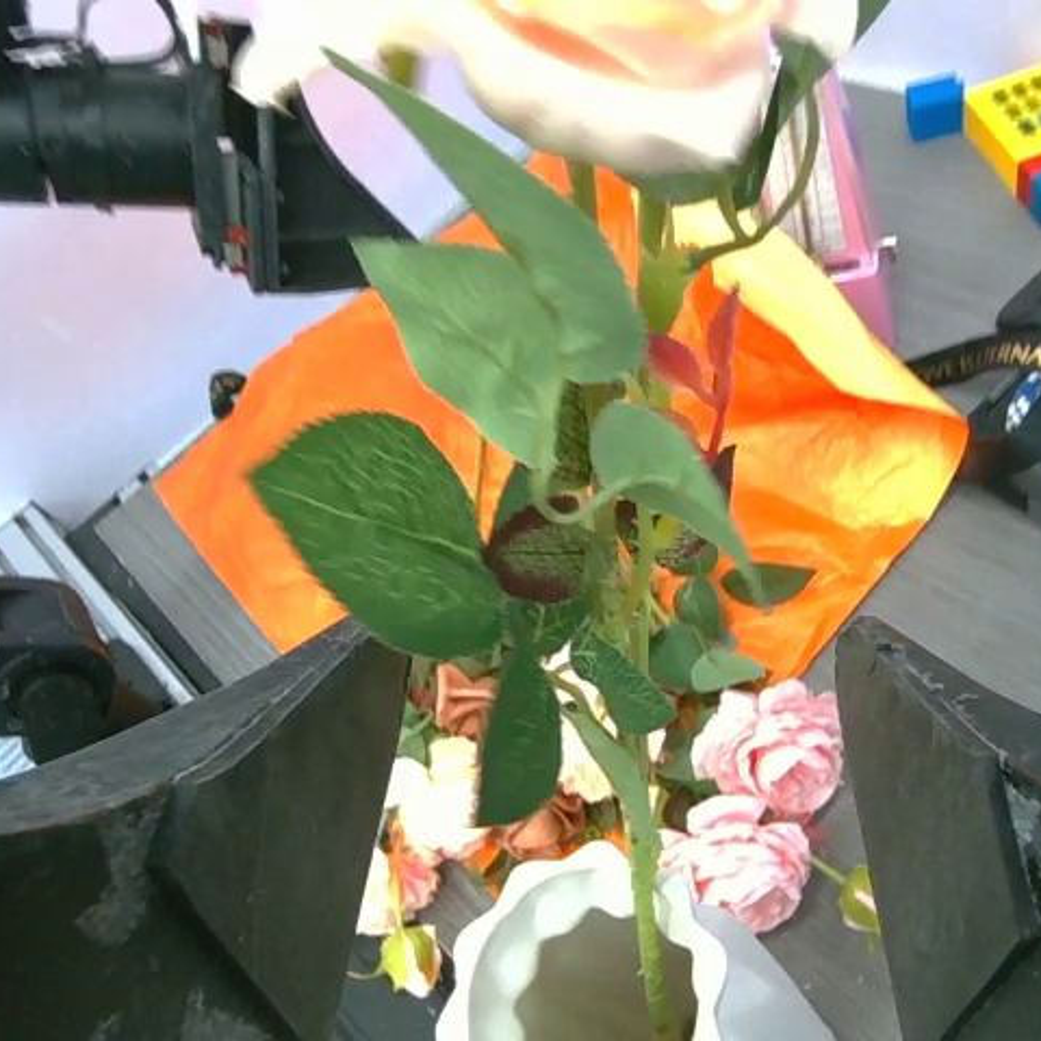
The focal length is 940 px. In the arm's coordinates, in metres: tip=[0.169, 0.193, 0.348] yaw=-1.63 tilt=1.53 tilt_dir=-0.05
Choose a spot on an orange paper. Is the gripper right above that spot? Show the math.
Orange paper: at (844, 434)
Where the gripper would land: (846, 1011)
Gap right in the image ≈ 0.041 m
Gap up in the image ≈ 0.308 m
Image right, in the arm's axes = (cos(yaw), sin(yaw)) = (cos(-1.63), sin(-1.63)) = (-0.059, -0.998)
Image up, in the arm's axes = (-sin(yaw), cos(yaw)) = (0.998, -0.059)
Move = gap right × image right + gap up × image up = 0.041 × (-0.059, -0.998) + 0.308 × (0.998, -0.059) = (0.305, -0.059) m
Target = tip + move = (0.169, 0.193) + (0.305, -0.059) = (0.474, 0.134) m
Length of the move = √(0.305² + (-0.059)²) = 0.311 m
Lined up (within 0.02 m)? 0.311 ≥ 0.02, so no
